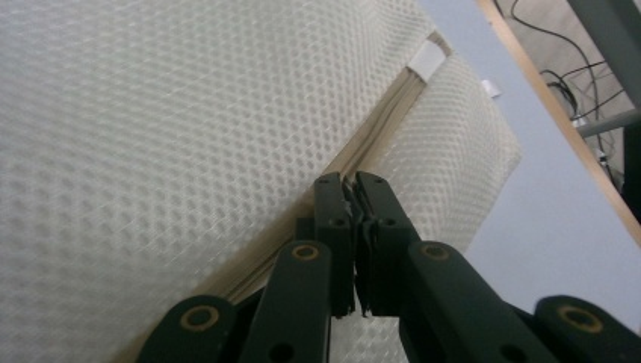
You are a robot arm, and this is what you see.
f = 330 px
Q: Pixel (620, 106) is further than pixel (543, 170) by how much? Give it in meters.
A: 1.261
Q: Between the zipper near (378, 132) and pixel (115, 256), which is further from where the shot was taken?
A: zipper near (378, 132)
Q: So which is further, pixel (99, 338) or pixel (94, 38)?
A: pixel (94, 38)
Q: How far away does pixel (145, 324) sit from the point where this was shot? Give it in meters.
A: 0.075
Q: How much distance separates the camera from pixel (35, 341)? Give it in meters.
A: 0.067
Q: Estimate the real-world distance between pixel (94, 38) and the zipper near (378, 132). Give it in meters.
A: 0.093
